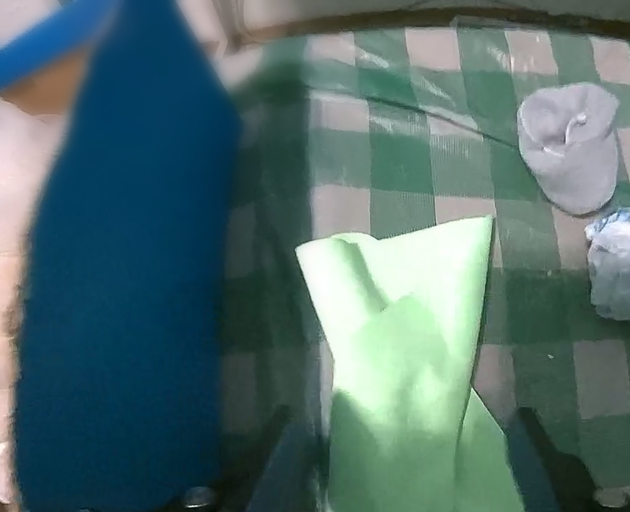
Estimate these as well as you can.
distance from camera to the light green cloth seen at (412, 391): 5.5 in
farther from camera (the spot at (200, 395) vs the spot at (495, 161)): the spot at (495, 161)
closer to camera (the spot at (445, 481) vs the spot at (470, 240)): the spot at (445, 481)
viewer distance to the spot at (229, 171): 8.0 in
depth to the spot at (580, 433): 5.5 in
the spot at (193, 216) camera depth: 6.4 in
